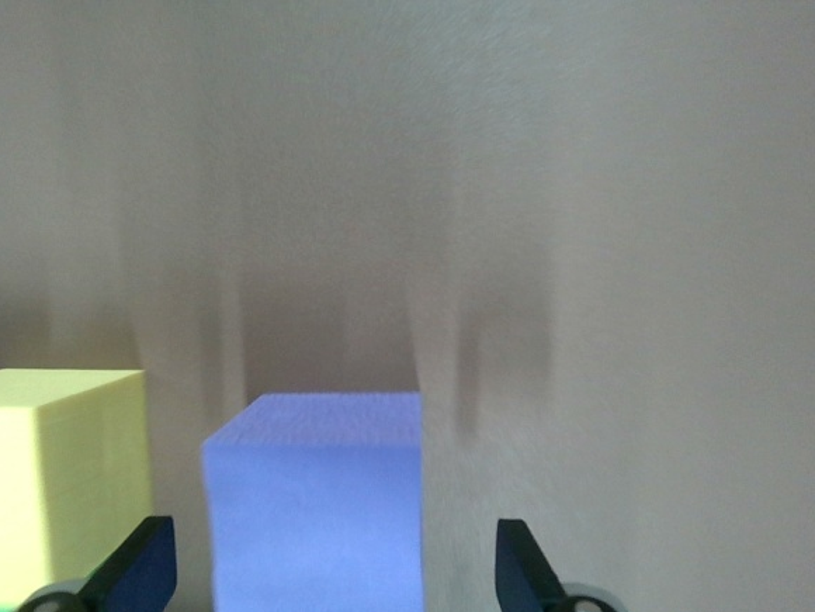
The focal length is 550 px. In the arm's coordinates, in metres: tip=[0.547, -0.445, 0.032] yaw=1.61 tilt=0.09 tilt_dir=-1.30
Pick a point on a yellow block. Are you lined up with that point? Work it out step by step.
Yellow block: at (33, 464)
Where the gripper would land: (335, 549)
Error right in the picture ~ -0.083 m
Error up in the picture ~ 0.030 m
Picture right, in the arm's axes = (cos(yaw), sin(yaw)) = (cos(1.61), sin(1.61)) = (-0.039, 0.999)
Picture up, in the arm's axes = (-sin(yaw), cos(yaw)) = (-0.999, -0.039)
Move = error right * picture right + error up * picture up = -0.083 * (-0.039, 0.999) + 0.030 * (-0.999, -0.039) = (-0.027, -0.084) m
Goal = tip + move = (0.547, -0.445) + (-0.027, -0.084) = (0.520, -0.529) m
Length of the move = sqrt((-0.027)**2 + (-0.084)**2) = 0.088 m
Lined up (within 0.02 m)? 0.088 >= 0.02, so no
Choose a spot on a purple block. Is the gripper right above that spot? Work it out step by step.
Purple block: at (314, 474)
Where the gripper would land: (335, 549)
Error right in the picture ~ -0.001 m
Error up in the picture ~ 0.031 m
Picture right, in the arm's axes = (cos(yaw), sin(yaw)) = (cos(1.61), sin(1.61)) = (-0.039, 0.999)
Picture up, in the arm's axes = (-sin(yaw), cos(yaw)) = (-0.999, -0.039)
Move = error right * picture right + error up * picture up = -0.001 * (-0.039, 0.999) + 0.031 * (-0.999, -0.039) = (-0.031, -0.002) m
Goal = tip + move = (0.547, -0.445) + (-0.031, -0.002) = (0.516, -0.447) m
Length of the move = sqrt((-0.031)**2 + (-0.002)**2) = 0.031 m
Lined up (within 0.02 m)? 0.031 >= 0.02, so no
